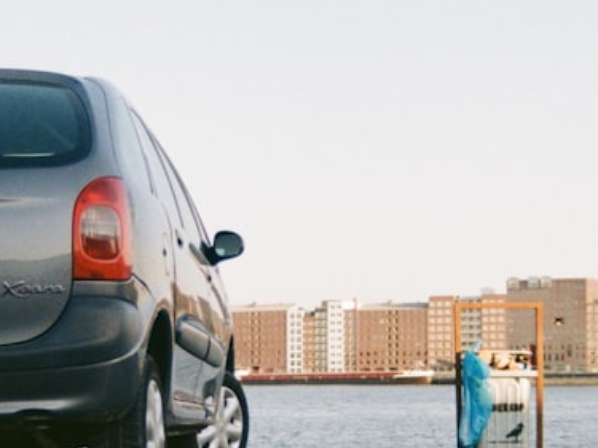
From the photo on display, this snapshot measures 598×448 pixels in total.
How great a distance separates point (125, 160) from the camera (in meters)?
6.11

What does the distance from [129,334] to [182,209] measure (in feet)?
6.12

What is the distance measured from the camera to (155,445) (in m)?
6.20

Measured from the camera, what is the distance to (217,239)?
26.9ft

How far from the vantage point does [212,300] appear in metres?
8.06

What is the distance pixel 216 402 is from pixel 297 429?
199 feet

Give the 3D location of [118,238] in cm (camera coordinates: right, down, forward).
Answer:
(-66, 5, 574)

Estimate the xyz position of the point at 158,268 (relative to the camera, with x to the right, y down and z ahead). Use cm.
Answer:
(-56, 18, 632)

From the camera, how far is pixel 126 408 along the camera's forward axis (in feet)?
18.7

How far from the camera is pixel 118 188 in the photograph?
584 cm

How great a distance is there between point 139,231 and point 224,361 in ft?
8.97

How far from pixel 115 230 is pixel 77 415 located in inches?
27.1

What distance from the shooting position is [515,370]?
16.8 m

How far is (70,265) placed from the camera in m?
5.65

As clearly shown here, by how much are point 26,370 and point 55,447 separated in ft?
2.29

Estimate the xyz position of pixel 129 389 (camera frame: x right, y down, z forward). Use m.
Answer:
(-0.61, 0.60, 5.71)

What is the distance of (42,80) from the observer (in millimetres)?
6393

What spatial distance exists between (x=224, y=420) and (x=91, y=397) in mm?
3070
